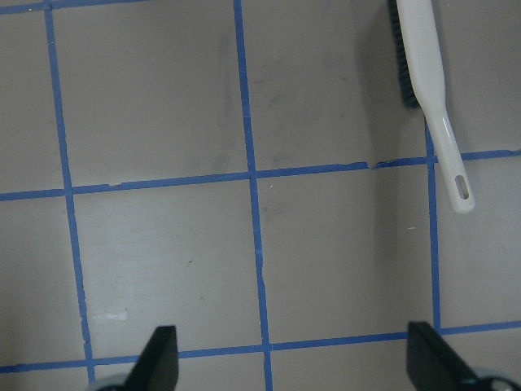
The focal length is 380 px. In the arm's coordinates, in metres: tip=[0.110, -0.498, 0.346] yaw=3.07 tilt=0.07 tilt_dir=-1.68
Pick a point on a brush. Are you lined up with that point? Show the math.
Brush: pixel (418, 56)
Going straight down, the gripper lands at: (271, 232)
Error right in the image ~ 0.175 m
Error up in the image ~ 0.213 m
Image right, in the arm's axes = (cos(yaw), sin(yaw)) = (cos(3.07), sin(3.07)) = (-0.997, 0.072)
Image up, in the arm's axes = (-sin(yaw), cos(yaw)) = (-0.072, -0.997)
Move = error right * image right + error up * image up = 0.175 * (-0.997, 0.072) + 0.213 * (-0.072, -0.997) = (-0.190, -0.200) m
Target = tip + move = (0.110, -0.498) + (-0.190, -0.200) = (-0.080, -0.698) m
Length of the move = sqrt((-0.190)**2 + (-0.200)**2) = 0.276 m
Lined up (within 0.02 m)? 0.276 >= 0.02, so no
